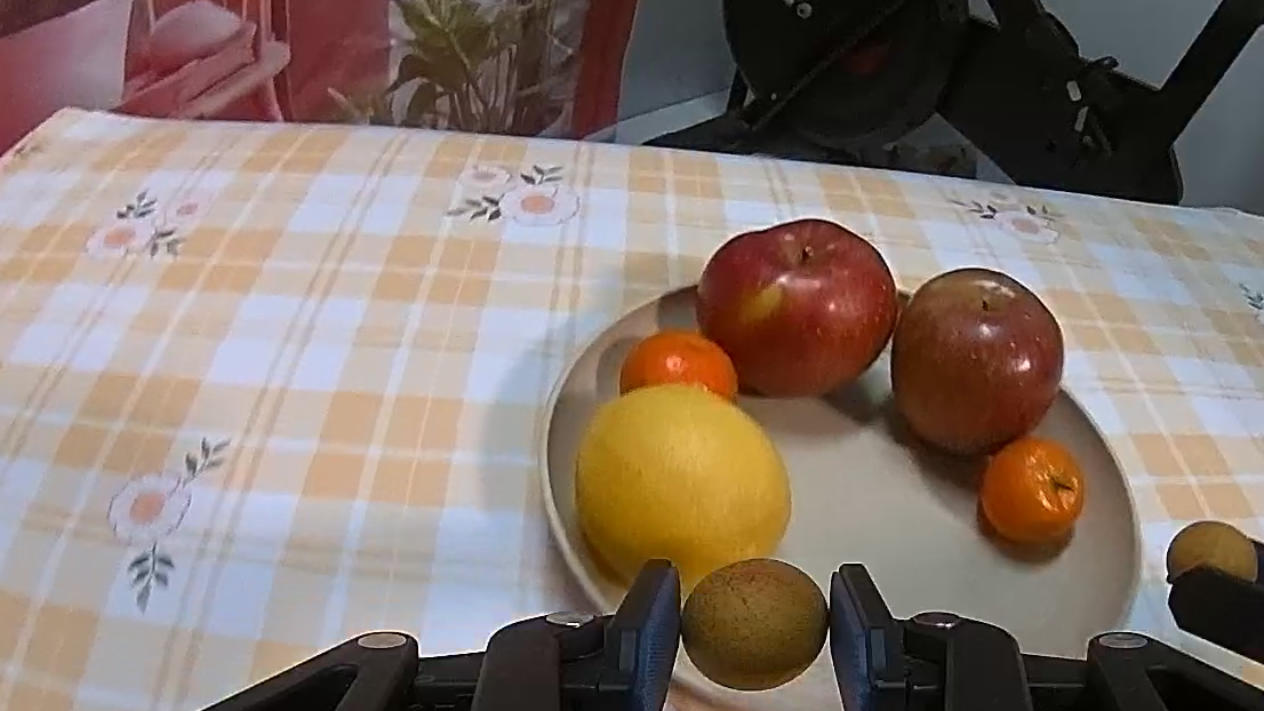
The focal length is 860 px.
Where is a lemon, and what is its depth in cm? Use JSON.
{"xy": [681, 480], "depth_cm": 21.5}
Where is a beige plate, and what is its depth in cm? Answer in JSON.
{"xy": [878, 501], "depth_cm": 28.4}
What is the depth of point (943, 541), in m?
0.28
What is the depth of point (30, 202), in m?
0.33
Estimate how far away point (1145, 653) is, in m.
0.09
